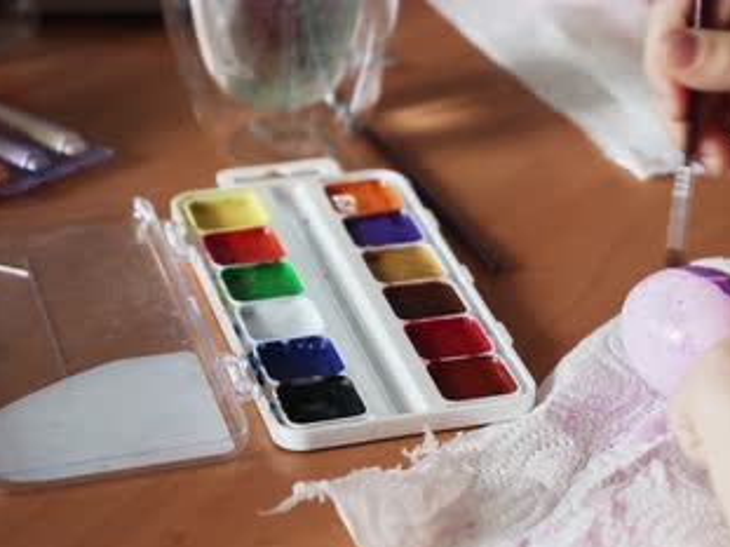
Please give distance of the white paper towel located at 630,494 from the white plastic paint palette located at 346,306.
0.140 m
Let's figure out how wide the white plastic paint palette is.
0.089 m
